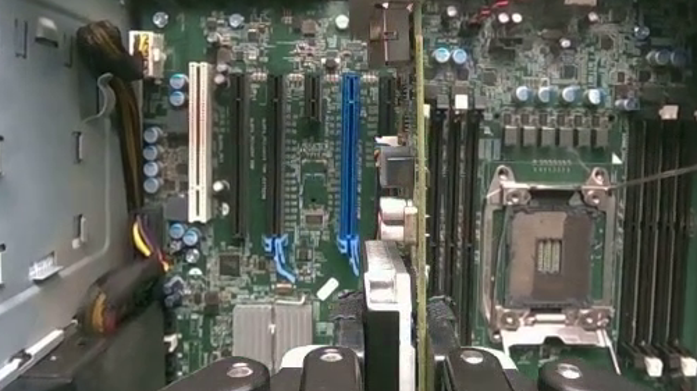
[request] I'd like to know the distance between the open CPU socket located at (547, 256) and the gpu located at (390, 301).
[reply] 21.0 cm
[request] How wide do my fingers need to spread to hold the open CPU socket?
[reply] 7.8 cm
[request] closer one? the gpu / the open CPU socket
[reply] The gpu
